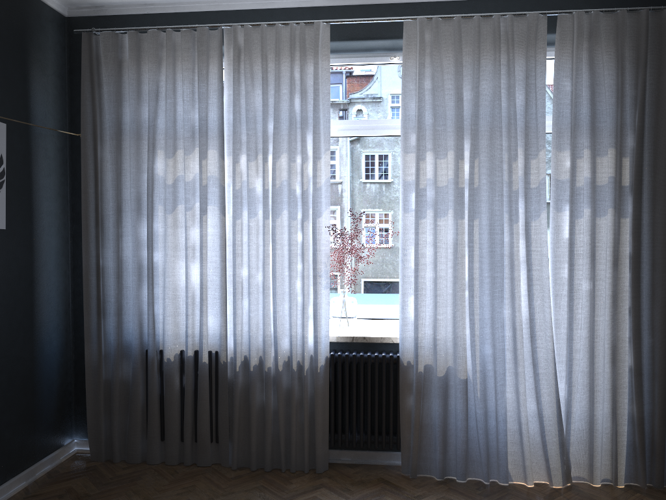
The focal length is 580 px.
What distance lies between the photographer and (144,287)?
12.3 feet

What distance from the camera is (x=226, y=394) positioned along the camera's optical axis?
3643 mm

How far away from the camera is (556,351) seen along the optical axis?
11.3ft

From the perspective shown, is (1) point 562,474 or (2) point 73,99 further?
(2) point 73,99

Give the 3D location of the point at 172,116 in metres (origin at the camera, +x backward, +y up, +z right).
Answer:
(-3.63, 0.89, -1.01)

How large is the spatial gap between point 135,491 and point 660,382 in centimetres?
311

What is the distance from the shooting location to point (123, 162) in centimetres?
372

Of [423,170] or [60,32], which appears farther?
[60,32]

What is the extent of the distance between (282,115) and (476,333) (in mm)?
1771

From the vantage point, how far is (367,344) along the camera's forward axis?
12.3ft

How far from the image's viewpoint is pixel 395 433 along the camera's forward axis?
374cm

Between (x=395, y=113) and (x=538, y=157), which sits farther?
(x=395, y=113)

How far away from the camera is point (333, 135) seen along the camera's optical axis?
390cm

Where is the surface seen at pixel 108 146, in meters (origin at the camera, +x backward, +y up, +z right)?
(-3.68, 0.72, -1.43)

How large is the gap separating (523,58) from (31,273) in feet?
10.6

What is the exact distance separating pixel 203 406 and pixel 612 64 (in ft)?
10.6

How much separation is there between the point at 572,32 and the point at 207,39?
2189 millimetres

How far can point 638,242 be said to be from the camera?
333cm

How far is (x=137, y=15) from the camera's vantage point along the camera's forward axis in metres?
3.82

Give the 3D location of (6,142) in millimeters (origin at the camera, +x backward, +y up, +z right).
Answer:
(-3285, 666, -1858)

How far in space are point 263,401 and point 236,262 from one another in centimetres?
89
